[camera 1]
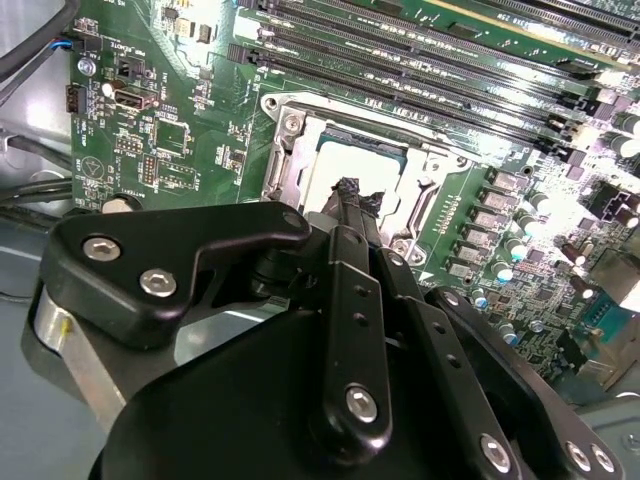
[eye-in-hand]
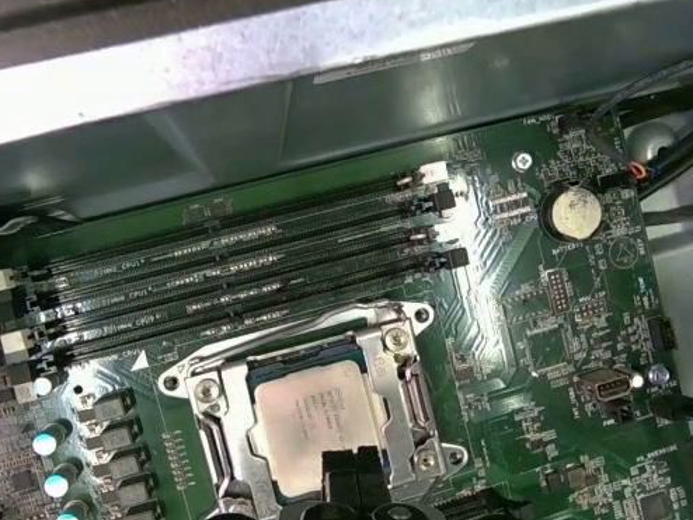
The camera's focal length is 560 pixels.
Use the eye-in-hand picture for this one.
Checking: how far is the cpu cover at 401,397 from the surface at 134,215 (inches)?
5
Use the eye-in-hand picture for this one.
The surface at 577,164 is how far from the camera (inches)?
9
